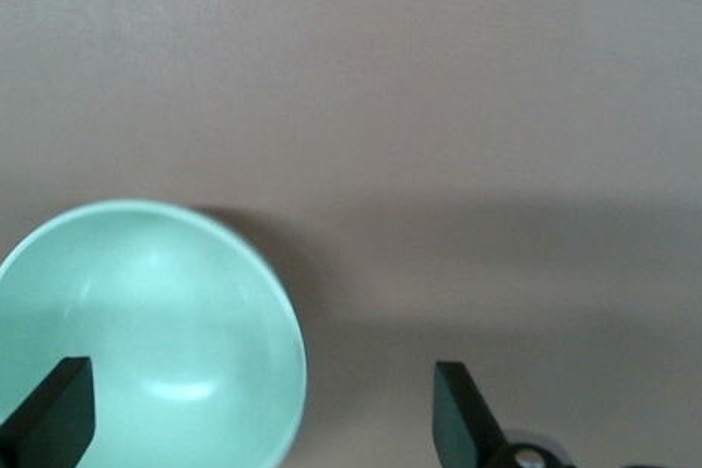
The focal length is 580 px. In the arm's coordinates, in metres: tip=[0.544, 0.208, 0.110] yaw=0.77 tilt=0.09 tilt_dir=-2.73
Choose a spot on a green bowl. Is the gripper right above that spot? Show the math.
Green bowl: pixel (139, 286)
Where the gripper would land: (301, 269)
Gap right in the picture ≈ -0.076 m
Gap up in the picture ≈ -0.008 m
Picture right, in the arm's axes = (cos(yaw), sin(yaw)) = (cos(0.77), sin(0.77)) = (0.718, 0.696)
Picture up, in the arm's axes = (-sin(yaw), cos(yaw)) = (-0.696, 0.718)
Move = gap right × picture right + gap up × picture up = -0.076 × (0.718, 0.696) + (-0.008) × (-0.696, 0.718) = (-0.049, -0.059) m
Target = tip + move = (0.544, 0.208) + (-0.049, -0.059) = (0.495, 0.149) m
Distance to move = √((-0.049)² + (-0.059)²) = 0.077 m
Lined up (within 0.02 m)? 0.077 ≥ 0.02, so no
